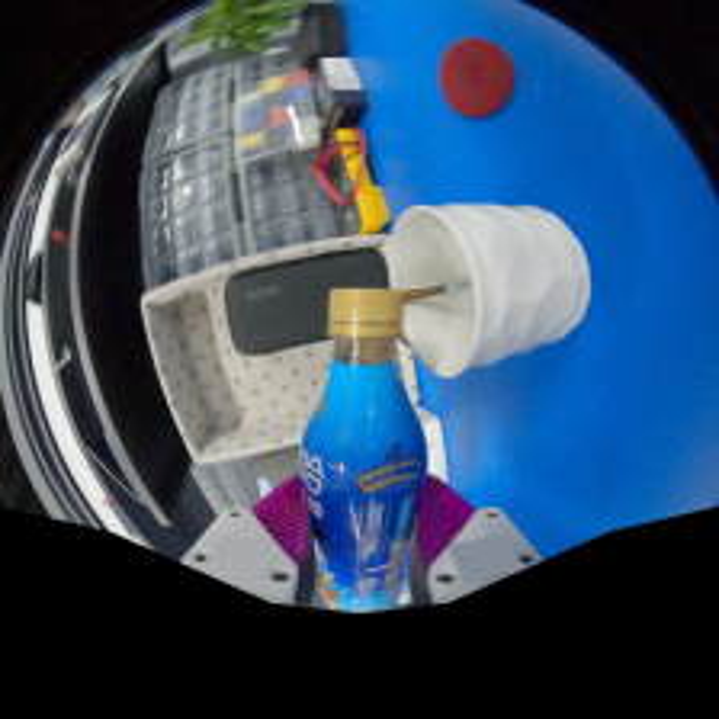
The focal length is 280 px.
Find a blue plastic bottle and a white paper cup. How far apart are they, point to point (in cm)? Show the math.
Blue plastic bottle: at (364, 467), depth: about 8.8 cm
White paper cup: at (499, 284), depth: about 9.4 cm
Offset across the image: about 8.2 cm
Depth offset = 9.4 - 8.8 = 0.6 cm
Distance = sqrt(offset across the image^2 + depth offset^2) = sqrt(8.2^2 + 0.6^2) = 8.2 cm
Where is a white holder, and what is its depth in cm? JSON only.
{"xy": [213, 348], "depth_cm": 38.6}
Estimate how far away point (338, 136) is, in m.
0.32
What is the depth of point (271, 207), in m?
0.39
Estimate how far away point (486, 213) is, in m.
0.11
